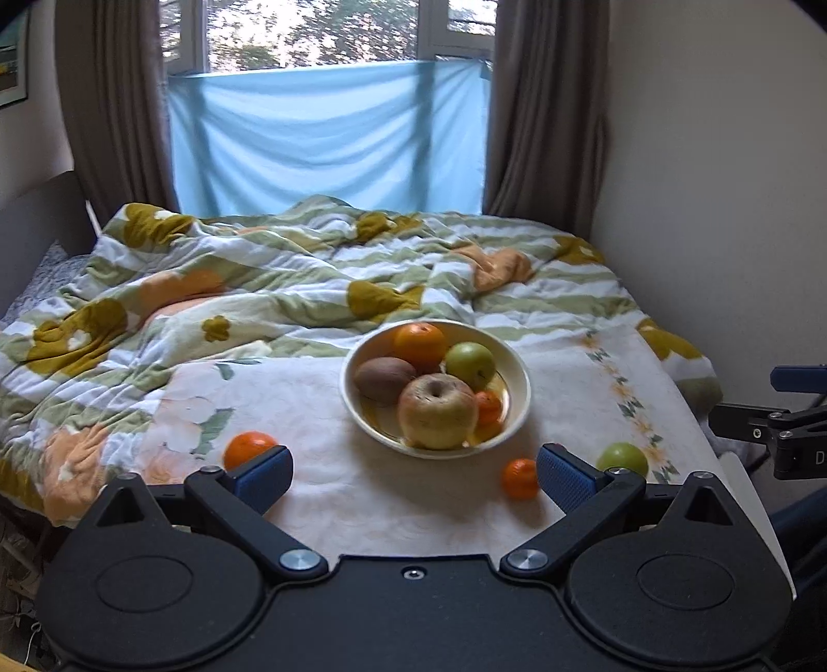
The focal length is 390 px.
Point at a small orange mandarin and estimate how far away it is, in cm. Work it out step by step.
Position in the image: (420, 344)
Opposite edges: (394, 335), (444, 357)
Apparent size = sqrt((444 - 394)**2 + (357 - 335)**2) = 55 px
True size ~ 5.9 cm
Depth = focal length * true size / apparent size = 390 * 5.9 / 55 = 41.8 cm
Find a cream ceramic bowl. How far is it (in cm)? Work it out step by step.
Position in the image: (512, 386)
Opposite edges: (339, 389), (530, 389)
Apparent size = 530 - 339 = 191 px
True size ~ 19.4 cm
Depth = focal length * true size / apparent size = 390 * 19.4 / 191 = 39.6 cm
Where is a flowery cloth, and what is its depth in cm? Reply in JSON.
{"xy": [179, 304], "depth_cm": 79.1}
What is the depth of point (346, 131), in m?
1.30
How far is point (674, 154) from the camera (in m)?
0.80
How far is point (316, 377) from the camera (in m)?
0.43
